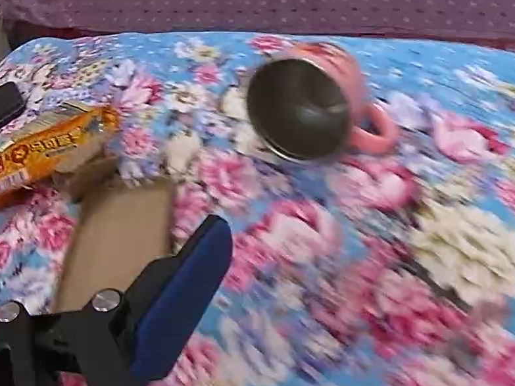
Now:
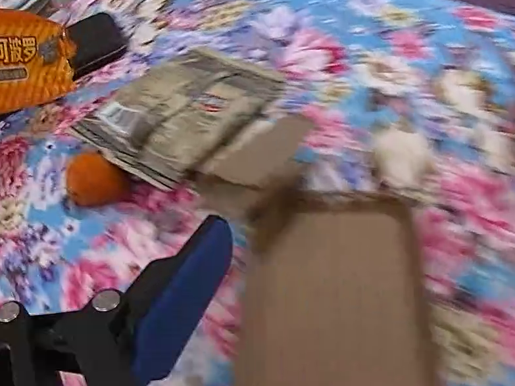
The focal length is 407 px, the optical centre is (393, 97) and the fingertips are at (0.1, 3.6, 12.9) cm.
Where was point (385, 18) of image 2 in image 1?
[196, 56]
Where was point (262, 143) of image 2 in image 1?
[82, 147]
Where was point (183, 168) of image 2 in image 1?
[46, 175]
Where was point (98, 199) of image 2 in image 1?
[3, 205]
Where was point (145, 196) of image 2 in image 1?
[30, 198]
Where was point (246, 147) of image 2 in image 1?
[74, 152]
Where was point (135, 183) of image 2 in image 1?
[24, 191]
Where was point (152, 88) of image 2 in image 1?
[34, 129]
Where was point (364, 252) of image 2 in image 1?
[143, 214]
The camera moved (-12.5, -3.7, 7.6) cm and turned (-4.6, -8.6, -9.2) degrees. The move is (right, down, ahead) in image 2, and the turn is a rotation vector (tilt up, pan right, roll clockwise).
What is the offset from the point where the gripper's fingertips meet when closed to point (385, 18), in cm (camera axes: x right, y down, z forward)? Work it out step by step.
In image 1: (196, 56)
Lens distortion: too large to triangulate
Estimated depth ~ 32.5 cm
Right of the camera ~ -0.7 cm
Down from the camera ~ -6.5 cm
Offset = (right, down, depth) - fingertips = (-0.7, -6.5, 32.5) - (0.1, 3.6, 12.9) = (-0.8, -10.1, 19.6) cm
Between the fingers? no
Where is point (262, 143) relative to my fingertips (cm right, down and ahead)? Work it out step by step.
In image 1: (82, 147)
Lens distortion: too large to triangulate
Estimated depth ~ 17.9 cm
Right of the camera ~ -6.0 cm
Down from the camera ~ 2.1 cm
Offset = (right, down, depth) - fingertips = (-6.0, 2.1, 17.9) - (0.1, 3.6, 12.9) = (-6.1, -1.5, 5.0) cm
Between the fingers? no
